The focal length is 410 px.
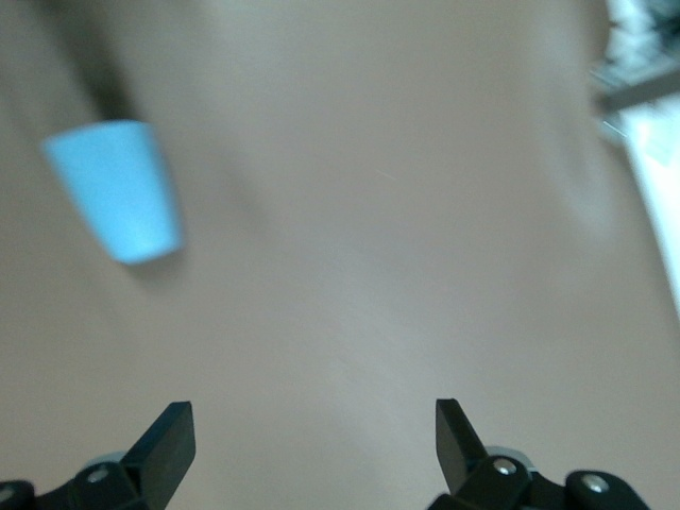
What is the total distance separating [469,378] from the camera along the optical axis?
0.462 meters

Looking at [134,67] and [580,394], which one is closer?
[134,67]

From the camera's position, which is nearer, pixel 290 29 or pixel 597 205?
pixel 290 29

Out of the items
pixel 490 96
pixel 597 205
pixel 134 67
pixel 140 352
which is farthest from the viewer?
pixel 597 205

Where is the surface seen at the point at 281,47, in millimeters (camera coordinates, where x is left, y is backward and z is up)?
(58, -383, 196)

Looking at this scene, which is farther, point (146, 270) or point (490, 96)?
point (490, 96)

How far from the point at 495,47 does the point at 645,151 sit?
0.216 metres

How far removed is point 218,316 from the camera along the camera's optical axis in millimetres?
405

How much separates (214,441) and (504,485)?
1.268ft

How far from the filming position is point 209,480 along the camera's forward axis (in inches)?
16.53

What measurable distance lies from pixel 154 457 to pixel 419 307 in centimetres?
35.2

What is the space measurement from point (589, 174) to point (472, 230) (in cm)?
15.5

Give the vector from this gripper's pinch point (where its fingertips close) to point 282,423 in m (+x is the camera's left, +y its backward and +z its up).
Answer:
(0.053, -0.264, -0.114)

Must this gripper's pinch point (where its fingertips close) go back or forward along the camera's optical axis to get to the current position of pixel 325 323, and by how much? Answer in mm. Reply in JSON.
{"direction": "forward", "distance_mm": 262}

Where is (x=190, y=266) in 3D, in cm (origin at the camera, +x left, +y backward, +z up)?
(14.6, -39.5, -0.9)

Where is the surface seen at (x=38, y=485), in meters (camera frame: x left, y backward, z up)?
(0.285, -0.383, -0.214)

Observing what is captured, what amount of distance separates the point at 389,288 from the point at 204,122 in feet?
0.798

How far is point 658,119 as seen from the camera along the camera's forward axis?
456 mm

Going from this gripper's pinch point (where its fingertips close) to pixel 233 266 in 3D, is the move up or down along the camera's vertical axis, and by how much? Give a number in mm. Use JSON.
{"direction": "up", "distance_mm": 50}

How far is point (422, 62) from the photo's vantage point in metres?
0.412

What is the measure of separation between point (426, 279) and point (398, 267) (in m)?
0.034

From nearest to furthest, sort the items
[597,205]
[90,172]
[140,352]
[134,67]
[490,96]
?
[90,172] < [134,67] < [140,352] < [490,96] < [597,205]

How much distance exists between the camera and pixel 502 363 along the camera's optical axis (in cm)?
46.8

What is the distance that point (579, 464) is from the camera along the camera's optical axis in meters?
0.502

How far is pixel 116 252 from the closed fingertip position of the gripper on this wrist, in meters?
0.258

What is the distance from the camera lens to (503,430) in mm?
477

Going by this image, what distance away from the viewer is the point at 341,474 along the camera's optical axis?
0.446 meters
